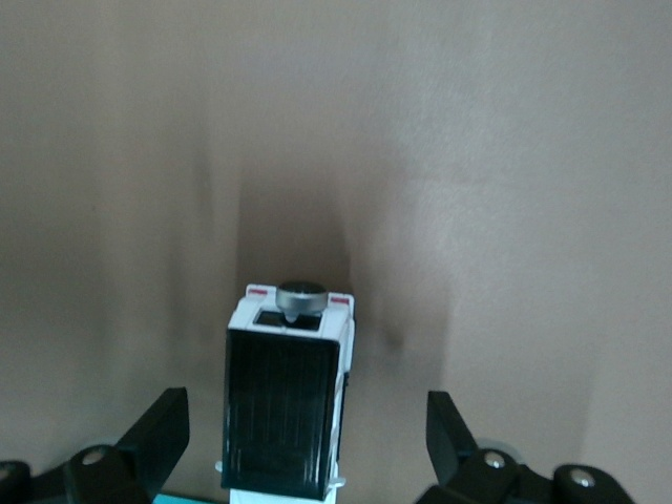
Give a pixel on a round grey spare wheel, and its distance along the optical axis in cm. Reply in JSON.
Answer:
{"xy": [302, 297], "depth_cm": 16.1}

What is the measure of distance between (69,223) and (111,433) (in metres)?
0.12

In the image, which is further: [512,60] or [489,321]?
[489,321]

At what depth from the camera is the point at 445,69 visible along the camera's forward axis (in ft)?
0.58

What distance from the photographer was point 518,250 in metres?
0.19

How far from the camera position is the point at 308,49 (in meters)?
0.18

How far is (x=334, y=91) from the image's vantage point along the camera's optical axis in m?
0.18

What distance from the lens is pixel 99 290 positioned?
0.20m

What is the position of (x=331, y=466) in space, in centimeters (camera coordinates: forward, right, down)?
(16.6, -0.3, 8.7)

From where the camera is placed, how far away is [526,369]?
0.652ft

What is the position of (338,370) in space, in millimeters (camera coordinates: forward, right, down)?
(155, 0, 44)

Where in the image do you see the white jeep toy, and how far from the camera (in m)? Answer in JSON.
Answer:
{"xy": [287, 404], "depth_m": 0.155}

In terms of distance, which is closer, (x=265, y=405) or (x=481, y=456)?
(x=481, y=456)

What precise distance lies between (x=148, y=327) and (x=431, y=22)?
0.643ft

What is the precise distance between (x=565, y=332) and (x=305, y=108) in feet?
0.53

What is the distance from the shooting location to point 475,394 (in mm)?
202

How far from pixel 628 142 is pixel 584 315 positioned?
0.265 ft

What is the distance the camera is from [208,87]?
183mm

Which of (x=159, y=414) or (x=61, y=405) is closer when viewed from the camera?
(x=159, y=414)
